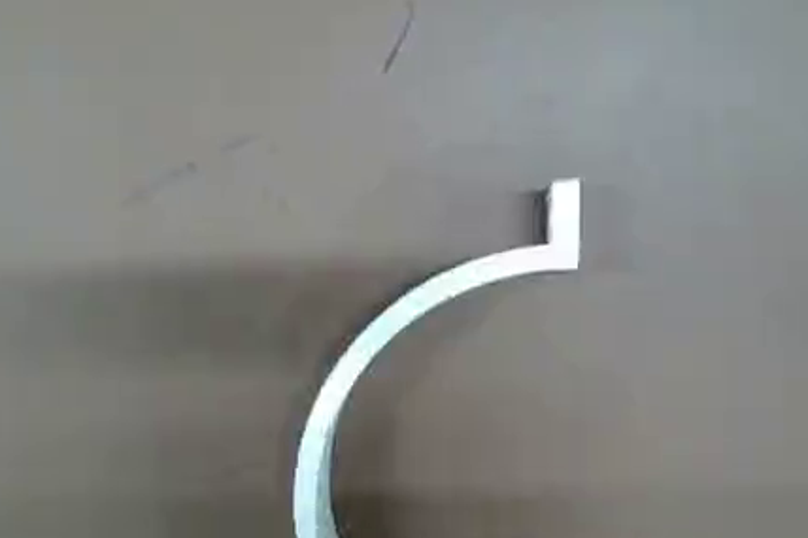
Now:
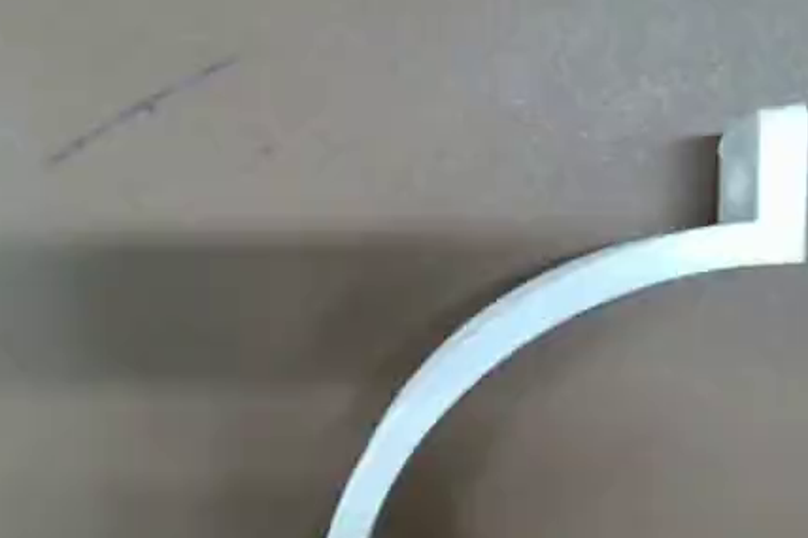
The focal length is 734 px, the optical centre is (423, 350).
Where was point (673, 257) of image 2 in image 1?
[502, 269]
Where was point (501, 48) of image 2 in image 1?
[408, 139]
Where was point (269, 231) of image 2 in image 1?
[263, 249]
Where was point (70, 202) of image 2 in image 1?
[137, 229]
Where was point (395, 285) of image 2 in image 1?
[343, 284]
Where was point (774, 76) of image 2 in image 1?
[574, 159]
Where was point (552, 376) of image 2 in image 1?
[442, 342]
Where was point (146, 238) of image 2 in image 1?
[185, 253]
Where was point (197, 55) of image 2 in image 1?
[219, 139]
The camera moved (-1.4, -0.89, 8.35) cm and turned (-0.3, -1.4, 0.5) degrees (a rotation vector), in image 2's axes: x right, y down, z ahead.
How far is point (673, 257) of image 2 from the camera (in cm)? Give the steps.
In image 1: (502, 269)
Lens distortion: small
Corrected for the turn = (502, 269) rotated by (0.3, 1.4, -0.5) degrees = (520, 264)
Parallax in x = 520 - 673 = -153 px
Pixels from centre = 520 - 423 = 97 px
Depth = (focal length * move right - pixels from centre * move ahead) / parallax = (734 * (-1.4) - 97 * 8.35) / (-153) = (-1027.6 - 809.95) / (-153) = -1837.55 / (-153) = 12.0 cm
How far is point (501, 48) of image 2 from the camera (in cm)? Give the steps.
In image 1: (408, 139)
Lens distortion: small
Corrected for the turn = (408, 139) rotated by (0.3, 1.4, -0.5) degrees = (424, 135)
Parallax in y = 135 - 48 = 87 px
Pixels from centre = 135 - 350 = -215 px
Depth = (focal length * move down - pixels from centre * move ahead) / parallax = (734 * (-0.89) - (-215) * 8.35) / 87 = (-653.26 - (-1795.25)) / 87 = 1141.99 / 87 = 13.1 cm
